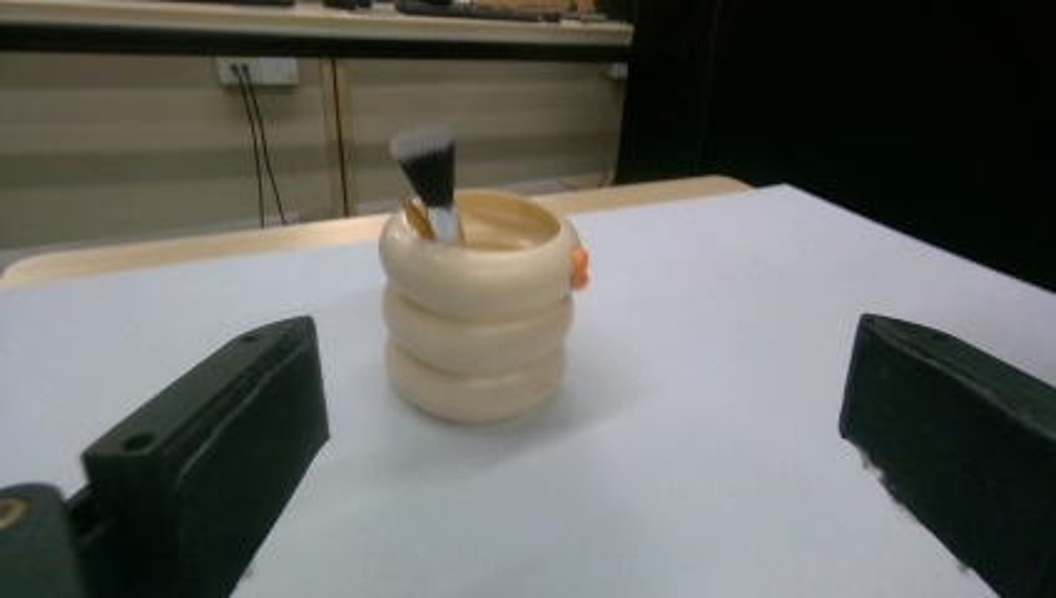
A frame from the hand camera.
**Question:** To grasp the cream ribbed holder, what opening width is needed? Roughly is fine.
**Answer:** ~4 inches

**Question:** How much distance separates the camera from the cream ribbed holder? Roughly is fine.
**Answer:** ~9 inches

